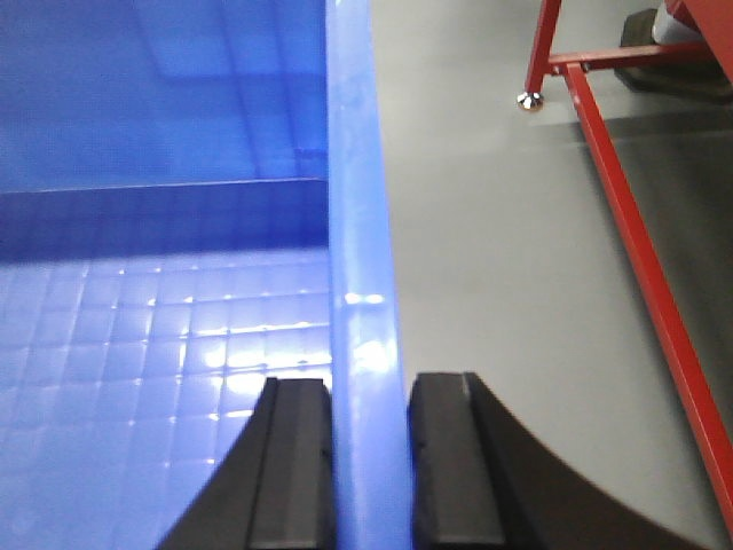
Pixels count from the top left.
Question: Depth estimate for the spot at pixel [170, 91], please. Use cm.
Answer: 29.7

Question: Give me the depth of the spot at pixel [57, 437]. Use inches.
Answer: 10.5

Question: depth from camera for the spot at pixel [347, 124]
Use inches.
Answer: 4.9

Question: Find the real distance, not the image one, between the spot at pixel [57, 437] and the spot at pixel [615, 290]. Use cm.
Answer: 101.3

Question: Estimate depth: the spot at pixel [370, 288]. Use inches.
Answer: 4.0

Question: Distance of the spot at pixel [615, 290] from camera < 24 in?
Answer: Nope

